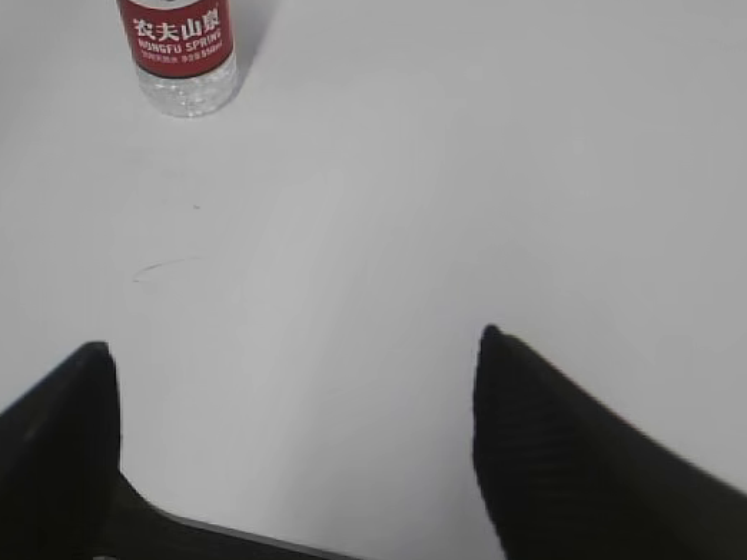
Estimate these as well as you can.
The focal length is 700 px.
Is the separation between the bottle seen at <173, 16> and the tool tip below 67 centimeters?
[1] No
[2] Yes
[2]
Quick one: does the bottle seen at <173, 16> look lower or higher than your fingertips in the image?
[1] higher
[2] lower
[1]
